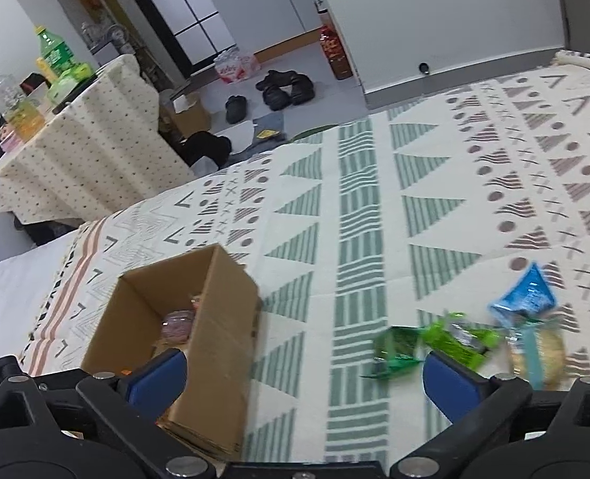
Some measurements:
distance from pixel <224, 233> to pixel <233, 213> (mm):
41
pixel <233, 213> range from camera (mm):
606
nearest pick (pixel <433, 4>, pixel <219, 146>):
pixel <433, 4>
depth reading for pixel <96, 224> (mm):
809
